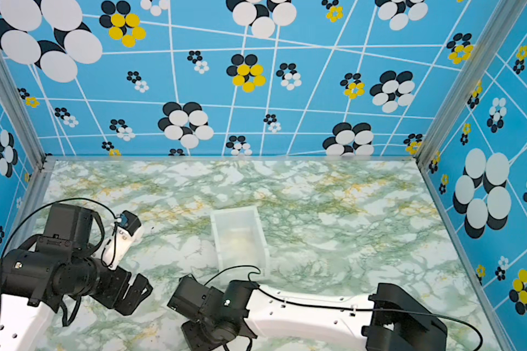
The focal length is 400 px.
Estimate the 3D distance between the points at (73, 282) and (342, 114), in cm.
90.5
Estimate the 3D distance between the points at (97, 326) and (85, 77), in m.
0.626
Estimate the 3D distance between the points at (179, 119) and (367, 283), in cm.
66.5
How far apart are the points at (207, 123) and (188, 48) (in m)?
0.243
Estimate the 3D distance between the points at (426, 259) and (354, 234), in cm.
17.7
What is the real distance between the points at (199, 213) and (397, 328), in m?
0.638
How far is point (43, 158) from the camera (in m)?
1.251
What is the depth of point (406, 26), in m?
0.949
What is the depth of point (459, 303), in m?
0.934
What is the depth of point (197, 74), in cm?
105.2
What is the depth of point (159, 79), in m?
1.071
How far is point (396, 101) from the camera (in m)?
1.109
